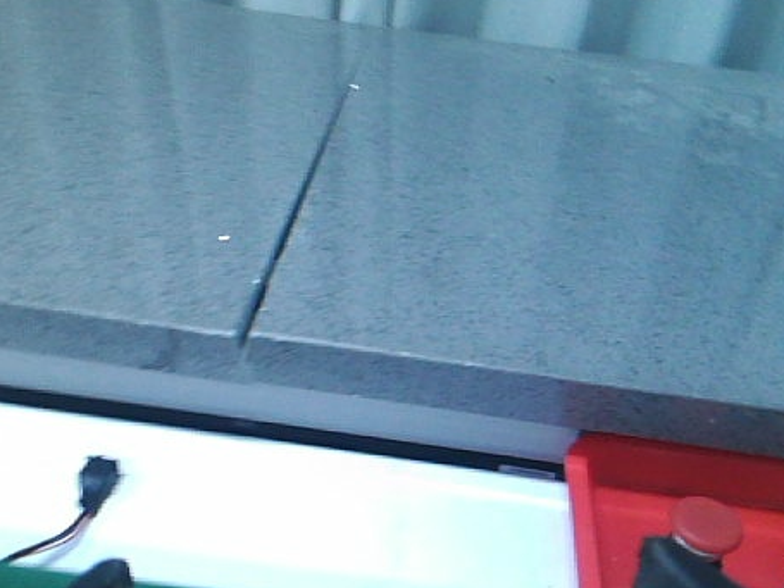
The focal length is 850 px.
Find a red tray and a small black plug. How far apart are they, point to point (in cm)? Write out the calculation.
Red tray: pixel (626, 480), depth ≈ 56.2 cm
Small black plug: pixel (100, 471), depth ≈ 53.3 cm
Offset in the image plane ≈ 33.8 cm
Depth offset = 56.2 - 53.3 = 2.9 cm
Straight-line distance = √(offset in the image plane² + depth offset²) = √(33.8² + 2.9²) = 33.9 cm
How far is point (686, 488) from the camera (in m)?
0.560
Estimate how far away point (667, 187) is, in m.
0.728
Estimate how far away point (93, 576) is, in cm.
10.5
